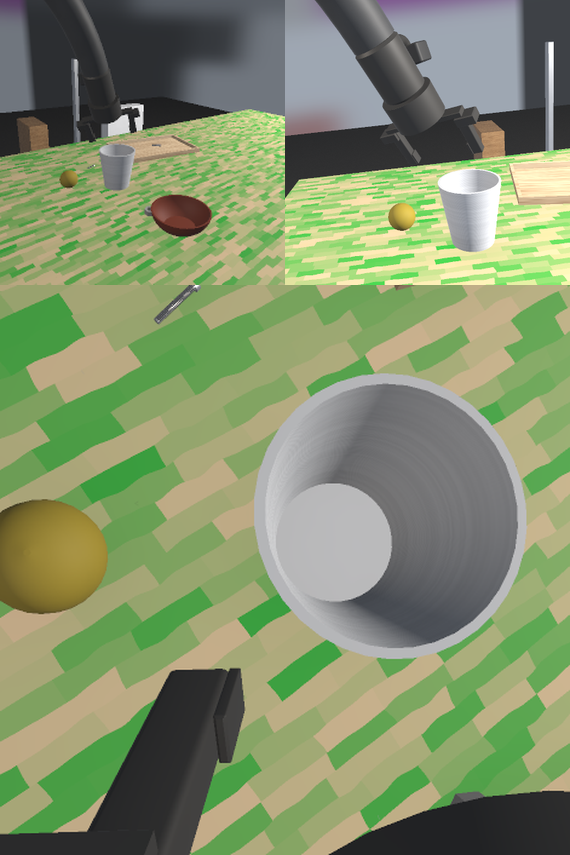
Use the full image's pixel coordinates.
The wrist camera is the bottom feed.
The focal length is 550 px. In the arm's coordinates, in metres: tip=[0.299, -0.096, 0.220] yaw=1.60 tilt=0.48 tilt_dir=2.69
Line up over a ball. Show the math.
Ball: pixel (41, 556)
Going straight down, the gripper lands at: (310, 635)
Error right in the picture ≈ -0.092 m
Error up in the picture ≈ 0.032 m
Picture right, in the arm's axes = (cos(yaw), sin(yaw)) = (cos(1.60), sin(1.60)) = (-0.029, 1.000)
Picture up, in the arm's axes = (-sin(yaw), cos(yaw)) = (-1.000, -0.029)
Move = error right × picture right + error up × picture up = -0.092 × (-0.029, 1.000) + 0.032 × (-1.000, -0.029) = (-0.029, -0.093) m
New position = tip + move = (0.299, -0.096) + (-0.029, -0.093) = (0.270, -0.189) m
Distance to move = √((-0.029)² + (-0.093)²) = 0.097 m
Already lined up (within 0.02 m)? 0.097 ≥ 0.02, so no
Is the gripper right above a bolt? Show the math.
Bolt: pixel (178, 300)
Going straight down, the gripper lands at: (310, 635)
Error right in the picture ≈ -0.052 m
Error up in the picture ≈ 0.139 m
Picture right, in the arm's axes = (cos(yaw), sin(yaw)) = (cos(1.60), sin(1.60)) = (-0.029, 1.000)
Picture up, in the arm's axes = (-sin(yaw), cos(yaw)) = (-1.000, -0.029)
Move = error right × picture right + error up × picture up = -0.052 × (-0.029, 1.000) + 0.139 × (-1.000, -0.029) = (-0.137, -0.056) m
New position = tip + move = (0.299, -0.096) + (-0.137, -0.056) = (0.162, -0.152) m
Distance to move = √((-0.137)² + (-0.056)²) = 0.148 m
Lined up (within 0.02 m)? 0.148 ≥ 0.02, so no
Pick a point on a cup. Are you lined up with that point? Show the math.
Cup: pixel (390, 516)
Going straight down, the gripper lands at: (310, 635)
Error right in the picture ≈ 0.035 m
Error up in the picture ≈ 0.051 m
Picture right, in the arm's axes = (cos(yaw), sin(yaw)) = (cos(1.60), sin(1.60)) = (-0.029, 1.000)
Picture up, in the arm's axes = (-sin(yaw), cos(yaw)) = (-1.000, -0.029)
Move = error right × picture right + error up × picture up = 0.035 × (-0.029, 1.000) + 0.051 × (-1.000, -0.029) = (-0.052, 0.034) m
New position = tip + move = (0.299, -0.096) + (-0.052, 0.034) = (0.247, -0.062) m
Distance to move = √((-0.052)² + 0.034²) = 0.062 m
Lined up (within 0.02 m)? 0.062 ≥ 0.02, so no
